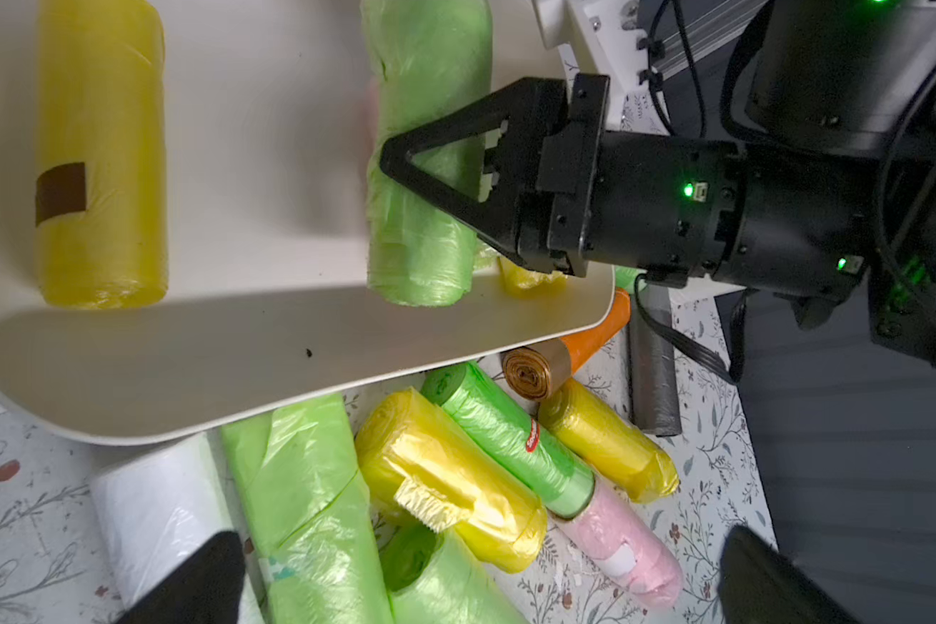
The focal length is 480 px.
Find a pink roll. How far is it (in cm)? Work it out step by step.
Position in the image: (609, 532)
Opposite edges: (604, 572), (647, 527)
Span in the image = sqrt((647 - 604)**2 + (572 - 527)**2) = 62 px
Actual span ~ 4.7 cm
Distance from the camera = focal length * actual span / span in the image = 480 * 4.7 / 62 = 36.4 cm
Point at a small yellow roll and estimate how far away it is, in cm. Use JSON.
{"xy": [576, 416], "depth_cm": 36.9}
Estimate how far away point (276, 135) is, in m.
0.292
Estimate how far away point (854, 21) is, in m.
0.139
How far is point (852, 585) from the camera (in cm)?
62.3
